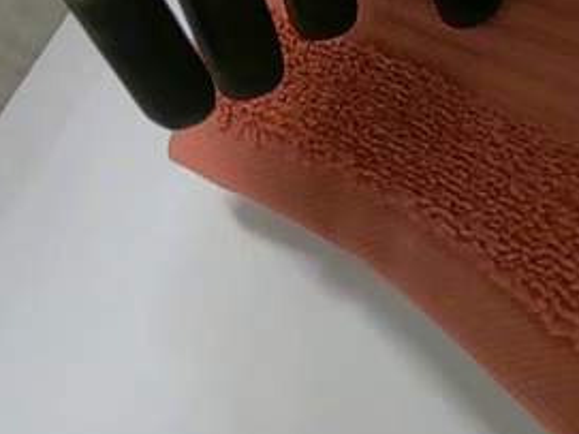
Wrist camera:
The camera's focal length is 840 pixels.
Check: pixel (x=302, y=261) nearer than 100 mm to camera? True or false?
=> False
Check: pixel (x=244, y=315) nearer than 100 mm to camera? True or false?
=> False
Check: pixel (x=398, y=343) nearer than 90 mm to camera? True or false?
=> False
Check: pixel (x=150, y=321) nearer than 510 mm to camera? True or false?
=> True
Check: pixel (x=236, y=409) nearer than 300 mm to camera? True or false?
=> True
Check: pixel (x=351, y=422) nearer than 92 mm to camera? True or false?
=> False
